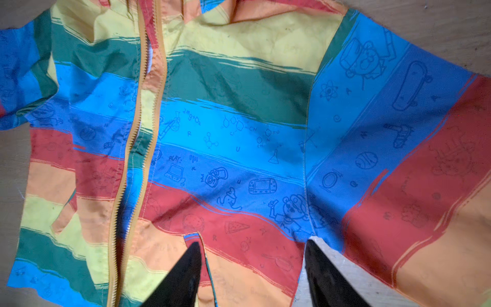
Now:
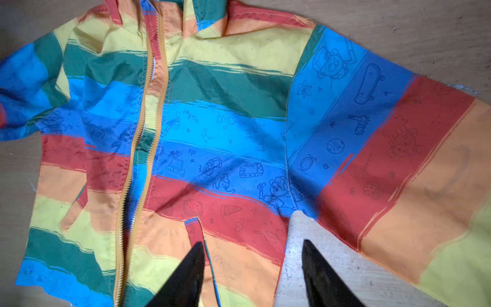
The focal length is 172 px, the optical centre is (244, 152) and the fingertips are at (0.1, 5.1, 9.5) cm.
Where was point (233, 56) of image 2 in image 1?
[244, 47]
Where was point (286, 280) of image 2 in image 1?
out of view
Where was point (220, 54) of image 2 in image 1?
[228, 45]
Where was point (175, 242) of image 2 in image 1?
[173, 258]
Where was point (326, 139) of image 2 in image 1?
[356, 152]
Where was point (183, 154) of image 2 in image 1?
[183, 161]
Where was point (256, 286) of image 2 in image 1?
out of view
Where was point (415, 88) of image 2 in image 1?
[474, 92]
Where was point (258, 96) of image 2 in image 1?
[272, 97]
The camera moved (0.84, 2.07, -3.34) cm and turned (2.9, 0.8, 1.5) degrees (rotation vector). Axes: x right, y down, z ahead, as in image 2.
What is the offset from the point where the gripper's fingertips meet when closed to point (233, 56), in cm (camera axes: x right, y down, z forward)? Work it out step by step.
In image 1: (244, 47)
Lens distortion: small
Corrected for the turn = (244, 47) rotated by (-2.9, -0.8, -1.5) degrees = (239, 59)
Disparity in x = 239 - 233 = 6 px, too small to triangulate
Depth ≈ 23.4 cm
Right of the camera ≈ -1.4 cm
Down from the camera ≈ -12.2 cm
From the fingertips = (right, down, depth) - fingertips = (-1.4, -12.2, 23.4) - (0.1, 5.1, 9.5) = (-1.5, -17.3, 13.9) cm
Would closing now pinch that exact spot? no
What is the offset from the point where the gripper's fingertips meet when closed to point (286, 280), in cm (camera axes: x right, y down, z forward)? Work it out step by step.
In image 1: out of view, so can't triangulate
Depth ≈ 21.0 cm
Right of the camera ≈ 5.2 cm
Down from the camera ≈ 14.5 cm
From the fingertips = (right, down, depth) - fingertips = (5.2, 14.5, 21.0) - (0.1, 5.1, 9.5) = (5.1, 9.4, 11.5) cm
Would closing now pinch that exact spot? no
